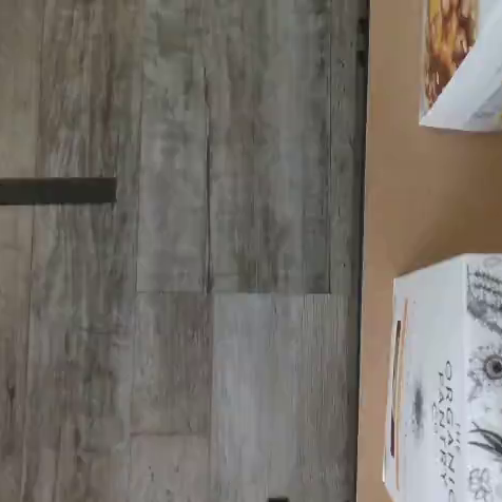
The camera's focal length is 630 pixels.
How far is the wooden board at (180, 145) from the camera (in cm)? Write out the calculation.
Physical size ≈ 4.5 cm
Opposite edges: (141, 145), (205, 145)
Apparent size = 205 − 141 = 64 px
Depth = focal length × physical size / apparent size = 630 × 4.5 / 64 = 44.3 cm
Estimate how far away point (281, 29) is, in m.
0.470
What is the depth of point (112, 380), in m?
0.442
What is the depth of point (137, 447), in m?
0.440
